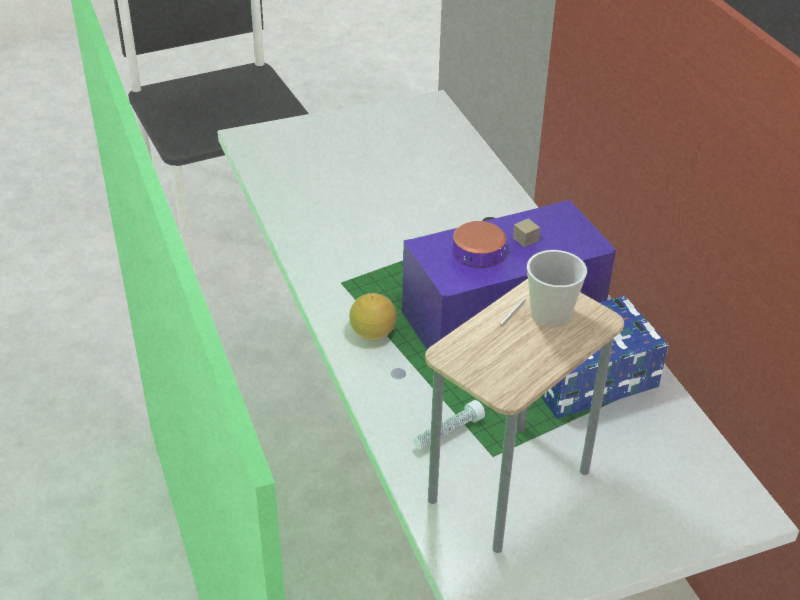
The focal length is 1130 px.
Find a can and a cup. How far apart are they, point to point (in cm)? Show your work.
Can: pixel (479, 243), depth ~ 179.7 cm
Cup: pixel (554, 298), depth ~ 144.6 cm
Difference across the image ~ 11.3 cm
Depth difference = 179.7 - 144.6 = 35.1 cm
Straight-line distance = sqrt(difference across the image**2 + depth difference**2) = sqrt(11.3**2 + 35.1**2) = 36.9 cm
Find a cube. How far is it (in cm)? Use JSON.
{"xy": [526, 232], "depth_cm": 182.9}
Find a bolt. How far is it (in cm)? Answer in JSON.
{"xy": [453, 422], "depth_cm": 172.7}
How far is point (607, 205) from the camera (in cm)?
251.0
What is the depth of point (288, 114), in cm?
318.9
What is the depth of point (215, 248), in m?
3.464
